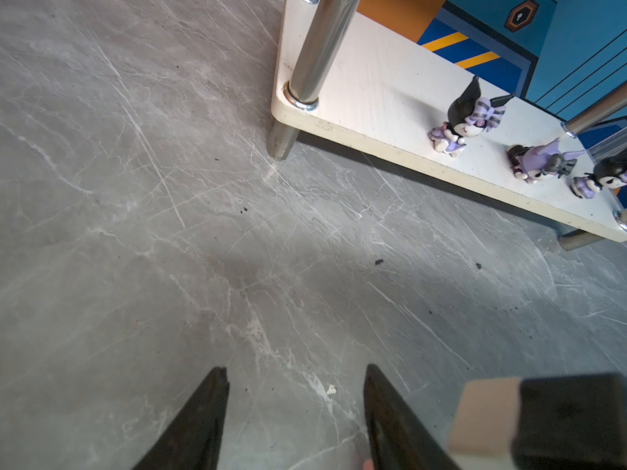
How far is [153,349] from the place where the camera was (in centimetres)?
15.9

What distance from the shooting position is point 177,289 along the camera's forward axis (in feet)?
0.583

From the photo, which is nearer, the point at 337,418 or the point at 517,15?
the point at 337,418

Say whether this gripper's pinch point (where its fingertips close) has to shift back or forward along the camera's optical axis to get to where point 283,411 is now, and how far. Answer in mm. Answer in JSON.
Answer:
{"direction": "forward", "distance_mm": 82}

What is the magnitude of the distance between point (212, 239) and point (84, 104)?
5.83 inches

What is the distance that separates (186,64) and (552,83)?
717mm

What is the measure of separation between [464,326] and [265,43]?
1.257 feet

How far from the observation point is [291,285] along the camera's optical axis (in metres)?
0.215

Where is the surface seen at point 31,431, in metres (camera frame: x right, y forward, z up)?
(-0.142, 0.125, -0.093)

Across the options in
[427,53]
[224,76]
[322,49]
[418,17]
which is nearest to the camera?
[322,49]

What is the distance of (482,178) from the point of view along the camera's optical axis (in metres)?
0.278

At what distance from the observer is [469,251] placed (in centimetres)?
32.8

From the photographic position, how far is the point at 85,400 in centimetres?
13.7

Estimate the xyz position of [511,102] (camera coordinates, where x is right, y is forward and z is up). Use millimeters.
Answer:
(285, 400, 180)

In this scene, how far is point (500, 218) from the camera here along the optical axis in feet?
1.271

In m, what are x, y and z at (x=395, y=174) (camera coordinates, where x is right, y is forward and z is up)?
(0.099, 0.330, 0.070)

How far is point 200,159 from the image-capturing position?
0.224 m

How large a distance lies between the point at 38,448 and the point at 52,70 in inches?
9.90

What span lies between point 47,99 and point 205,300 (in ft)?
0.633

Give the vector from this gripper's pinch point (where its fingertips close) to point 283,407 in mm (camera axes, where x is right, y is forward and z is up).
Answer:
(-13, 83, -59)

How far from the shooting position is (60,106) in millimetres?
191

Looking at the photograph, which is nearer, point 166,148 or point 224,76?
point 166,148

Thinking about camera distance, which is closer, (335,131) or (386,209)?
(335,131)

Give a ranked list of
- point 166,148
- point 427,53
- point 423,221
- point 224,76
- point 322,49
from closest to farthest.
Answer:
point 322,49, point 166,148, point 224,76, point 423,221, point 427,53

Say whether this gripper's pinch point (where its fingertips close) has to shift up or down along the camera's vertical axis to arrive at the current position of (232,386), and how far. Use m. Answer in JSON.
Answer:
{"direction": "down", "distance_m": 0.043}

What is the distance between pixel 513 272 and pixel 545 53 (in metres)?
0.455

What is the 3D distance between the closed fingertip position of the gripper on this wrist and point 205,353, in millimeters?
102
